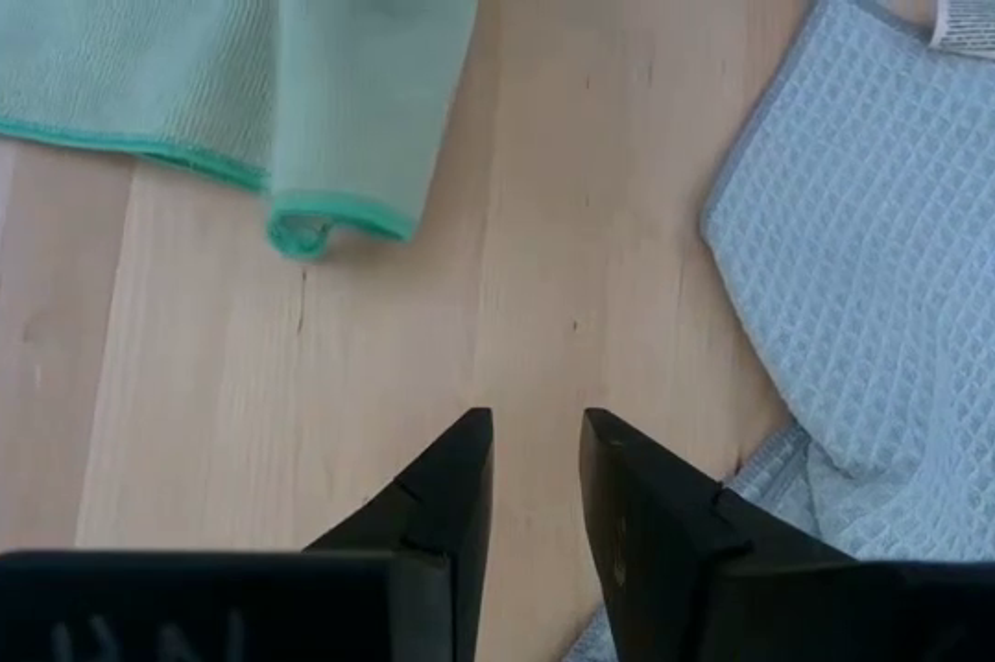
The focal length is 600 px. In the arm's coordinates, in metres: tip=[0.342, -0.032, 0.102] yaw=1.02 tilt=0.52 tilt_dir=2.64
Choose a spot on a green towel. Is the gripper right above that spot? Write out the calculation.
Green towel: pixel (283, 94)
Where the gripper would land: (520, 440)
Gap right in the picture ≈ -0.081 m
Gap up in the picture ≈ 0.116 m
Picture right, in the arm's axes = (cos(yaw), sin(yaw)) = (cos(1.02), sin(1.02)) = (0.523, 0.852)
Picture up, in the arm's axes = (-sin(yaw), cos(yaw)) = (-0.852, 0.523)
Move = gap right × picture right + gap up × picture up = -0.081 × (0.523, 0.852) + 0.116 × (-0.852, 0.523) = (-0.141, -0.008) m
Target = tip + move = (0.342, -0.032) + (-0.141, -0.008) = (0.201, -0.040) m
Length of the move = √((-0.141)² + (-0.008)²) = 0.141 m
Lined up (within 0.02 m)? 0.141 ≥ 0.02, so no
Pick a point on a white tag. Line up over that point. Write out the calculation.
White tag: pixel (971, 30)
Where the gripper would land: (520, 440)
Gap right in the picture ≈ 0.164 m
Gap up in the picture ≈ 0.145 m
Picture right, in the arm's axes = (cos(yaw), sin(yaw)) = (cos(1.02), sin(1.02)) = (0.523, 0.852)
Picture up, in the arm's axes = (-sin(yaw), cos(yaw)) = (-0.852, 0.523)
Move = gap right × picture right + gap up × picture up = 0.164 × (0.523, 0.852) + 0.145 × (-0.852, 0.523) = (-0.038, 0.216) m
Target = tip + move = (0.342, -0.032) + (-0.038, 0.216) = (0.304, 0.184) m
Length of the move = √((-0.038)² + 0.216²) = 0.219 m
Already lined up (within 0.02 m)? 0.219 ≥ 0.02, so no
